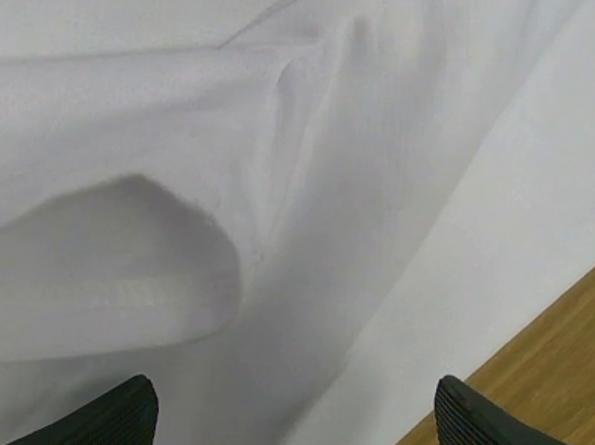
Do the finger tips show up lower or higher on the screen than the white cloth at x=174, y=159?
Lower
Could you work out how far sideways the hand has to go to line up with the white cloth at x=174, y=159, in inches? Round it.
Left: 1 in
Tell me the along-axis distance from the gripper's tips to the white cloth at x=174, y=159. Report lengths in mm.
37 mm
